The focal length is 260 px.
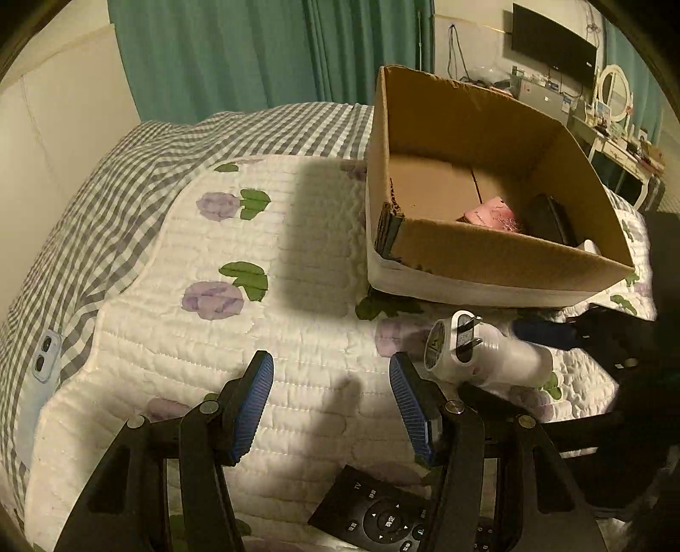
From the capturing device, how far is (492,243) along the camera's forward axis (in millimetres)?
105

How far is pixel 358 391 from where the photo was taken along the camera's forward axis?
151 millimetres

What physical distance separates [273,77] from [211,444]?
1.679m

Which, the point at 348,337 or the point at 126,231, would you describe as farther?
the point at 126,231

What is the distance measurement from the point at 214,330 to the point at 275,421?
0.070 m

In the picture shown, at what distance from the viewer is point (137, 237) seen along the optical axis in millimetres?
188

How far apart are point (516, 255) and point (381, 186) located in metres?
0.080

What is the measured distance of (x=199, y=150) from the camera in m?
0.286

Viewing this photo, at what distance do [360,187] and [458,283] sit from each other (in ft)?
0.507

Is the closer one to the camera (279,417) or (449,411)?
(449,411)

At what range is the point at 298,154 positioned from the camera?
278 mm

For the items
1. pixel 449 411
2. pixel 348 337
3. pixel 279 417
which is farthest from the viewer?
pixel 348 337

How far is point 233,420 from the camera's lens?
7.3 centimetres

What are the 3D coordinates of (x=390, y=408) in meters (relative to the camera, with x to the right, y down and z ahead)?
(0.037, 0.071, 0.146)

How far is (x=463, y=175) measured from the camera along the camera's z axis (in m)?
0.247

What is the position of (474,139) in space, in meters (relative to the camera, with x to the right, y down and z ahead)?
(0.158, -0.167, 0.219)

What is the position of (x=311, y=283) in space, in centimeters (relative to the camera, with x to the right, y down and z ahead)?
(-1.3, -0.6, 19.4)

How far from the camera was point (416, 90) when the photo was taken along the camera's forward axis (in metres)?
0.181

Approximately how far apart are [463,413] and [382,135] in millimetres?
141

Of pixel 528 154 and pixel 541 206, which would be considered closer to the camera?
pixel 541 206

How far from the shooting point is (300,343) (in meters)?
0.165

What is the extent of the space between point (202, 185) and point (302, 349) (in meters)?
0.201

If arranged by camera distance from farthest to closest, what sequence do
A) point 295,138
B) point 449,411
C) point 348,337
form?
1. point 295,138
2. point 348,337
3. point 449,411
